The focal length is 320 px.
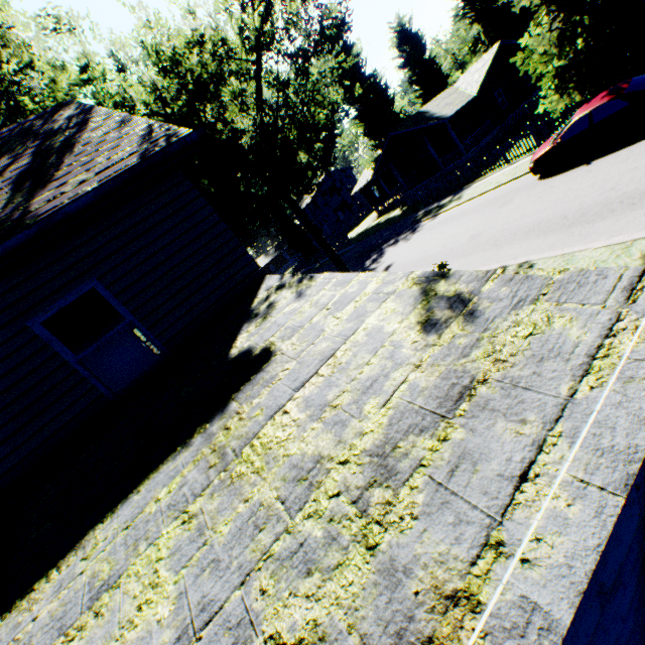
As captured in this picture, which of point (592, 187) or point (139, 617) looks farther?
point (592, 187)

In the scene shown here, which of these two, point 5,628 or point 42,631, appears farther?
point 5,628

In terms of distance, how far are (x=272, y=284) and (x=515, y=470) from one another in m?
4.34

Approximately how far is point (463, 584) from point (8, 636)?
286cm

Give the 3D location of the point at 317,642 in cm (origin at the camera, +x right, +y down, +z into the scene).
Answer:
(-2, 112, 112)

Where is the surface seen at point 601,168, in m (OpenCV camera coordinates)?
(9.67, -5.33, 11.19)

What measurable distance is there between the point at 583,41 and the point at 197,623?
19.2 m

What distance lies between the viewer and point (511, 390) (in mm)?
1466

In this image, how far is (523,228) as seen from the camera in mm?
11438

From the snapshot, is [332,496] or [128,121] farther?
[128,121]

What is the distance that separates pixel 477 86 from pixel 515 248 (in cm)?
2565

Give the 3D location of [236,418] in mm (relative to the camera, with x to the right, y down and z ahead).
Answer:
(-687, 767, 2570)

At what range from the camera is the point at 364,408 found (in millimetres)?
1885

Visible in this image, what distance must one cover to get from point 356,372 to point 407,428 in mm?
642

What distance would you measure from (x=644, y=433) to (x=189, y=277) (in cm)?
544

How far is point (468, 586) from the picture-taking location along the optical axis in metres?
1.02

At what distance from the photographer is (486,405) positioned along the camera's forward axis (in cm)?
148

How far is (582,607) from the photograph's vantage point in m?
1.04

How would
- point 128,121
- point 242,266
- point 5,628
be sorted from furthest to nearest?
point 128,121
point 242,266
point 5,628

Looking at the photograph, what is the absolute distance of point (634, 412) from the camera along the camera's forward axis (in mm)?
1143

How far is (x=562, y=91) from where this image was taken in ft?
50.2

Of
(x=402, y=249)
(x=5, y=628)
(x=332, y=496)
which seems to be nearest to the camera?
(x=332, y=496)

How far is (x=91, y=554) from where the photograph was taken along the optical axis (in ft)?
7.29
